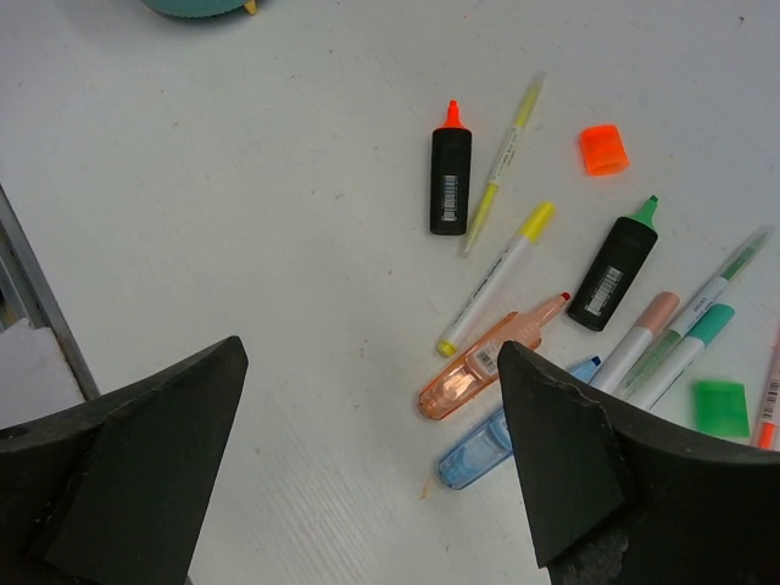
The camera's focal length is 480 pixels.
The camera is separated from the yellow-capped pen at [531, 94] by 347 millimeters.
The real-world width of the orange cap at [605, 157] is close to 25 millimeters.
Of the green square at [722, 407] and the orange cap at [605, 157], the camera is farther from the orange cap.
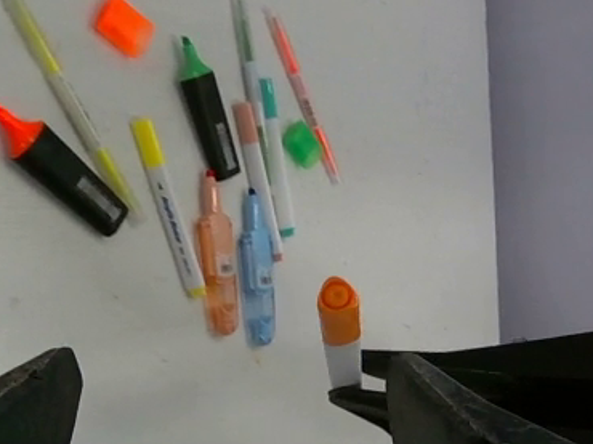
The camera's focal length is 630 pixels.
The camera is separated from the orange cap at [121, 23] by 383 millimeters.
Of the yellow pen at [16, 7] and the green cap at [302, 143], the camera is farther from the green cap.
